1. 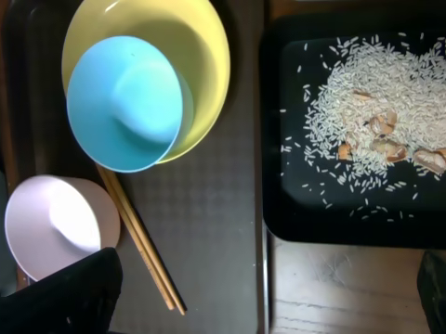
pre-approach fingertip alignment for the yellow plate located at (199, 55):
left by 2.6 in, up by 1.8 in
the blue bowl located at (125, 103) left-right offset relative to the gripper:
left by 5.7 in
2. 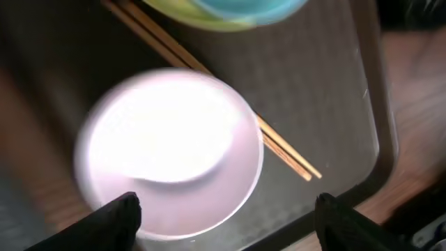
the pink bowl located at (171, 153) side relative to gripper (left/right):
left
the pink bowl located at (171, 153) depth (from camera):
7.1 in
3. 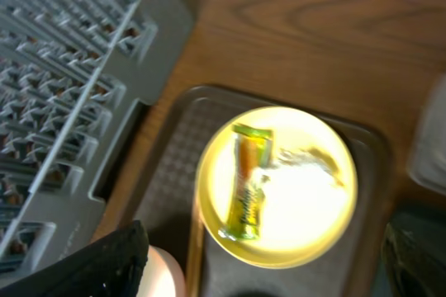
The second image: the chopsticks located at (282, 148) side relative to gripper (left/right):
right
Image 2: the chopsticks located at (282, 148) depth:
8.9 in
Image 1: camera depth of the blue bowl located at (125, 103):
12.1 in
